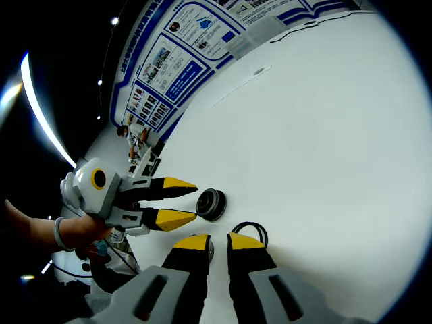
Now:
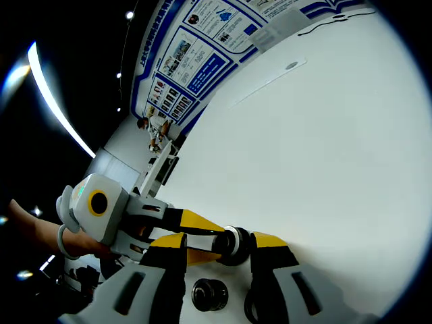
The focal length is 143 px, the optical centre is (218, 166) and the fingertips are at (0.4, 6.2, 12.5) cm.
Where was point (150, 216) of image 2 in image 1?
[139, 187]
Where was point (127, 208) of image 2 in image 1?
[120, 187]
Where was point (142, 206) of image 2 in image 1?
[132, 183]
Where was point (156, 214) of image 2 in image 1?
[144, 184]
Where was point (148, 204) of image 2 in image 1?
[136, 181]
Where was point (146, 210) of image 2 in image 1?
[135, 184]
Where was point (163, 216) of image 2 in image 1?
[149, 184]
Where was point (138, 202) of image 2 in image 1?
[129, 181]
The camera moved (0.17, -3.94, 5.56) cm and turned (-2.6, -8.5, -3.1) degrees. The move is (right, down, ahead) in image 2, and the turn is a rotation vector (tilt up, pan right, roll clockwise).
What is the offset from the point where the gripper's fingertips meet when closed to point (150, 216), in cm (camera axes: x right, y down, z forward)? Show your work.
Match in image 1: (139, 187)
Lens distortion: too large to triangulate
Depth by eye ≈ 14.1 cm
Right of the camera ≈ -7.7 cm
Down from the camera ≈ 5.5 cm
From the fingertips = (right, down, depth) − fingertips = (-7.7, 5.5, 14.1) − (0.4, 6.2, 12.5) = (-8.1, -0.7, 1.6) cm
Is that point where the fingertips would close? no
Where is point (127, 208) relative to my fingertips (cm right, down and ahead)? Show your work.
Match in image 1: (120, 187)
Lens distortion: too large to triangulate
Depth by eye ≈ 14.4 cm
Right of the camera ≈ -11.1 cm
Down from the camera ≈ 5.1 cm
From the fingertips = (right, down, depth) − fingertips = (-11.1, 5.1, 14.4) − (0.4, 6.2, 12.5) = (-11.5, -1.1, 1.9) cm
Is that point where the fingertips would close? no
